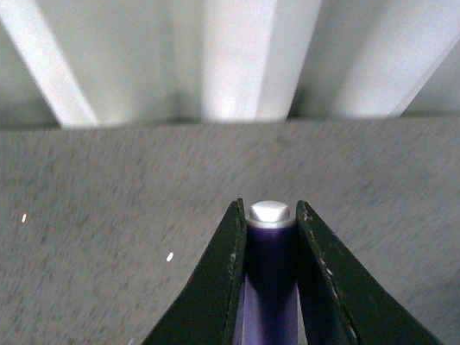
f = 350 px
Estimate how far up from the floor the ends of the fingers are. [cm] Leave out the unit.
17.5
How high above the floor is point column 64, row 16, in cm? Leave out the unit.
13.0
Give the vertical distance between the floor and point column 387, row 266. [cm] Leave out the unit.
0.0
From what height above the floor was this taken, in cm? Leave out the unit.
26.9
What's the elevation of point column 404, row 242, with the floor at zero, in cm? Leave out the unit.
0.0
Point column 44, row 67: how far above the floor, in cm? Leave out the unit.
8.4
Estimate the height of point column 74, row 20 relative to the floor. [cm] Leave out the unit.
12.3
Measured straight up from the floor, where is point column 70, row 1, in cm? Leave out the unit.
13.8
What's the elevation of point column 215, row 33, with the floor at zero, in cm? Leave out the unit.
10.3
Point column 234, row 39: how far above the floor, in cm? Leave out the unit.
10.5
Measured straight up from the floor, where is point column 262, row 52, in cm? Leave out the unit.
10.0
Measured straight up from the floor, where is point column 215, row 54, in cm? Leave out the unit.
8.2
